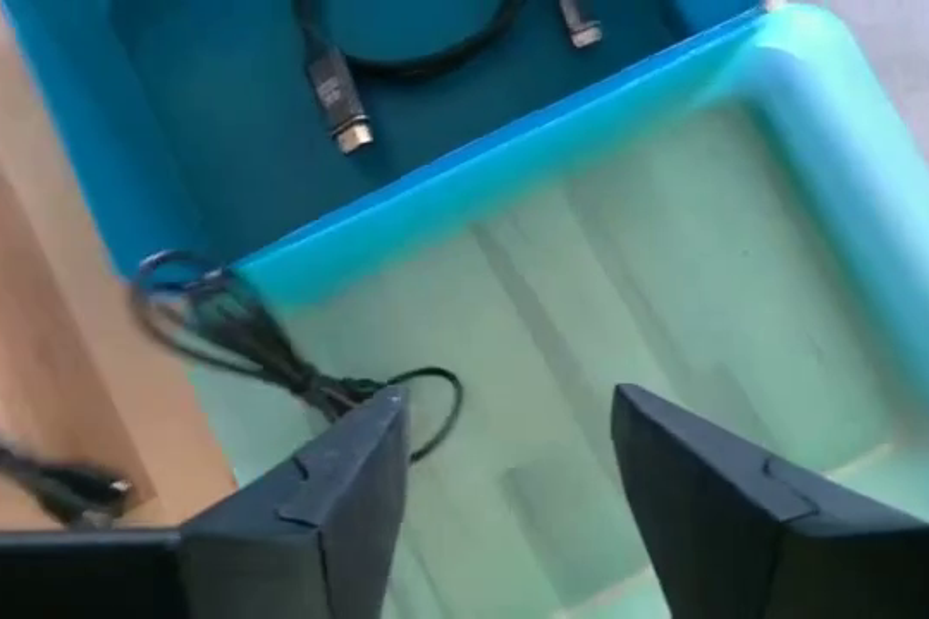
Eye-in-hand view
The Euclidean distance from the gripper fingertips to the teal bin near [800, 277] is 20 centimetres.
